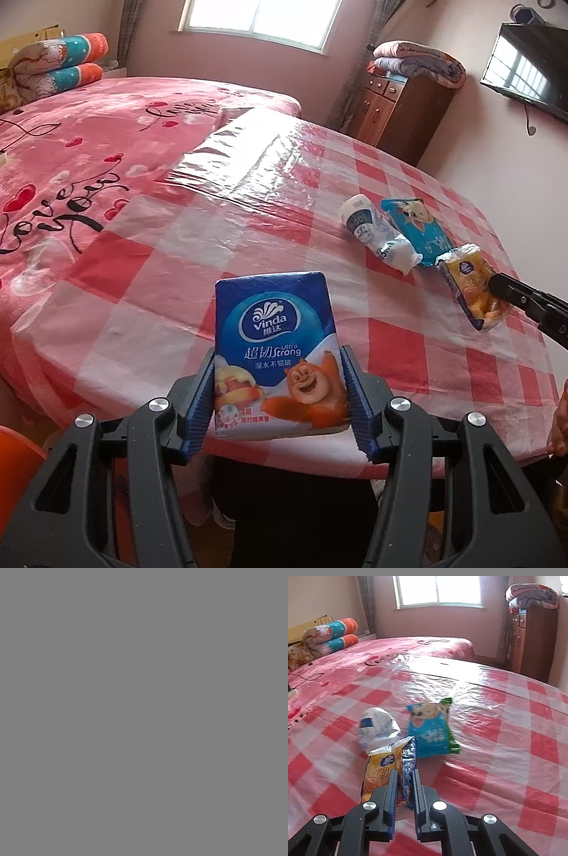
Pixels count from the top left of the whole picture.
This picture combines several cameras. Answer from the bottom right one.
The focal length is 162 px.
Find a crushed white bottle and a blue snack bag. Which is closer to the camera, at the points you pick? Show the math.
Crushed white bottle: at (377, 728), depth ≈ 23.7 cm
Blue snack bag: at (431, 729), depth ≈ 20.7 cm
Comparison: 20.7 < 23.7
Closer to the camera: blue snack bag
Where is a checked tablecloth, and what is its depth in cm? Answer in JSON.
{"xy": [511, 744], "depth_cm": 20.3}
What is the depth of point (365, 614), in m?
2.333
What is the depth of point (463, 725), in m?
0.245
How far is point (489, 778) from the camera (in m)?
0.172
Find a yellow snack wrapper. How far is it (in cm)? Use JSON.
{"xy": [382, 773], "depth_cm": 14.0}
